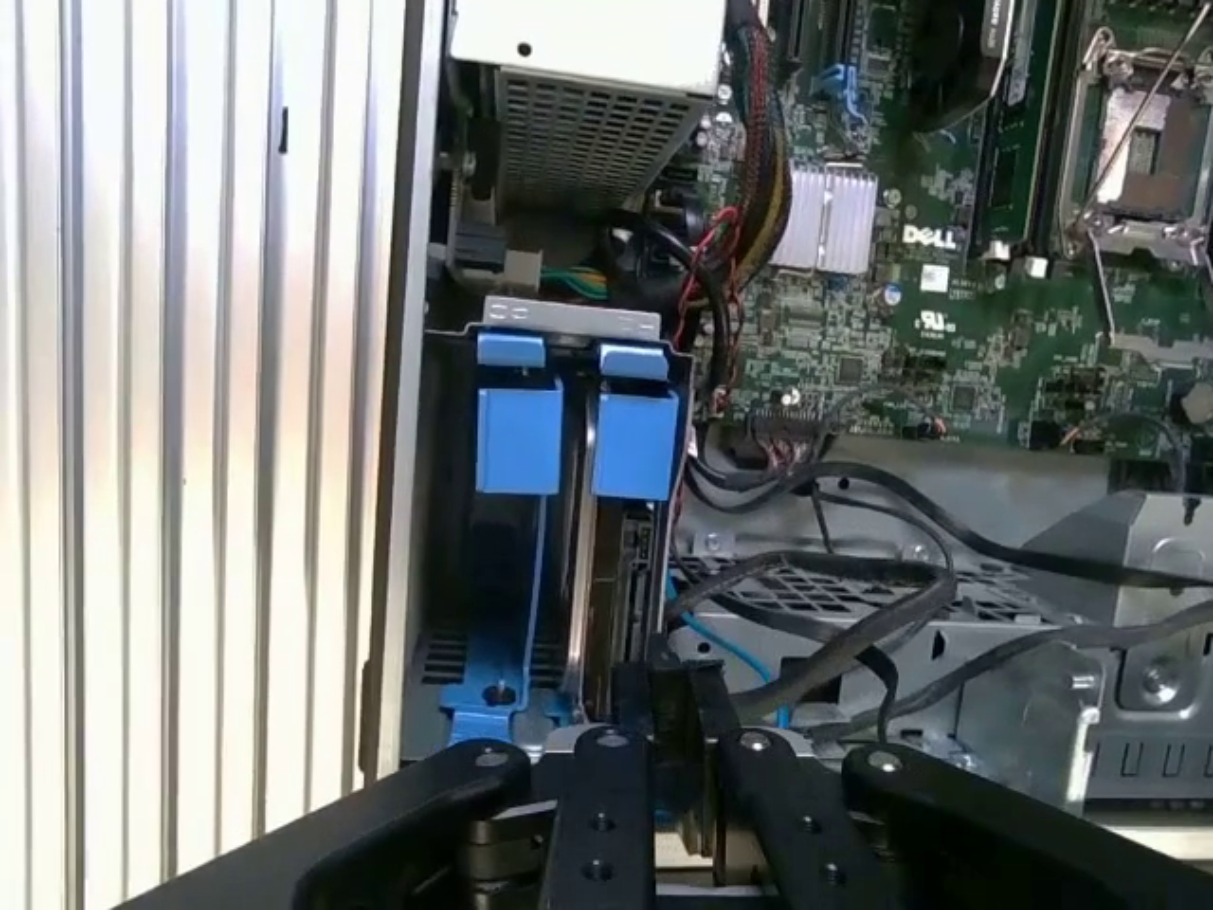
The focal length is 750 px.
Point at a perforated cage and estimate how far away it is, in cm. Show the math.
Position in the image: (588, 146)
Endpoints: (505, 135), (670, 158)
Size in pixels = sqrt((670 - 505)^2 + (158 - 135)^2) = 167 px
True size: about 4.9 cm
Depth = focal length * true size / size in pixels = 750 * 4.9 / 167 = 22.0 cm
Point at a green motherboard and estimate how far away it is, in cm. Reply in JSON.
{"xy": [995, 340], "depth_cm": 35.2}
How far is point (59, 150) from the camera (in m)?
0.292
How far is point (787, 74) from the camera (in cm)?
31.9
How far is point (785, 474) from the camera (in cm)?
33.4
